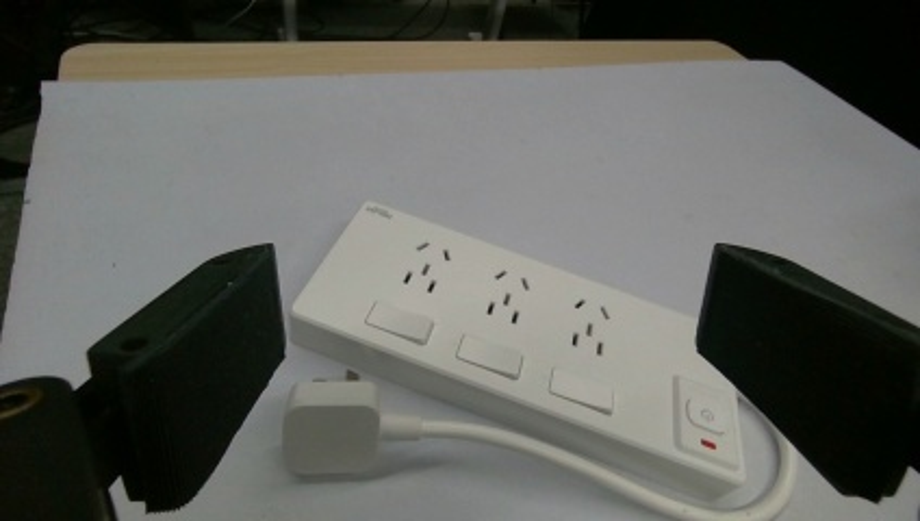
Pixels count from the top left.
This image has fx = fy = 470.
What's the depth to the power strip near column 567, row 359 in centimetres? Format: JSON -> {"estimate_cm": 22.4}
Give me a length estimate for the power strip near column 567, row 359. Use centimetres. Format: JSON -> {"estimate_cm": 21.0}
